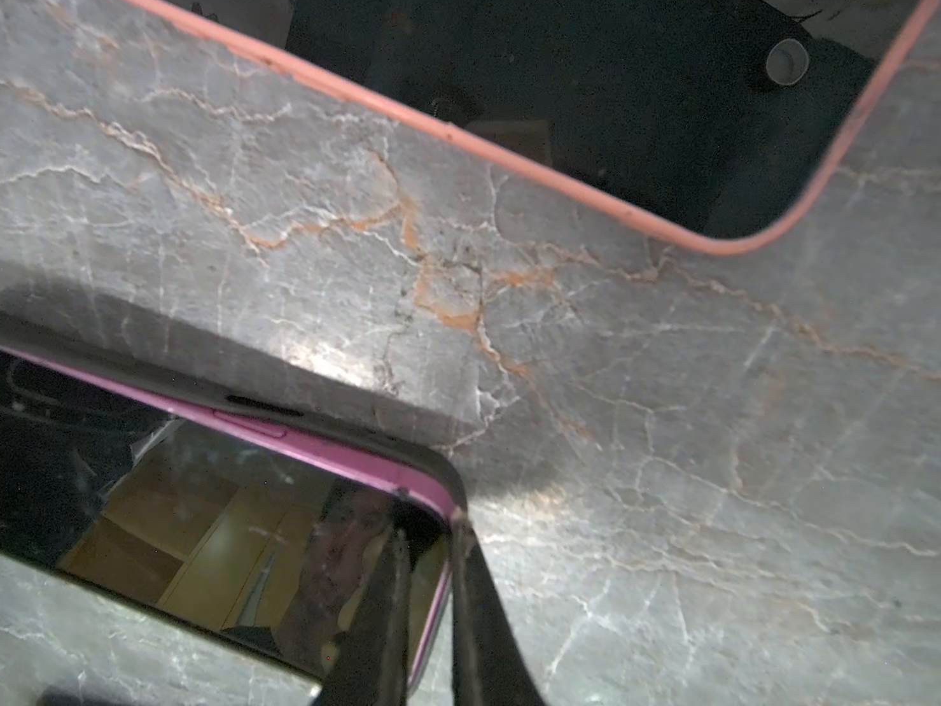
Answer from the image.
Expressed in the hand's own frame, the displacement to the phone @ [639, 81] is 3.6 centimetres to the right, 8.7 centimetres up and 1.7 centimetres forward.
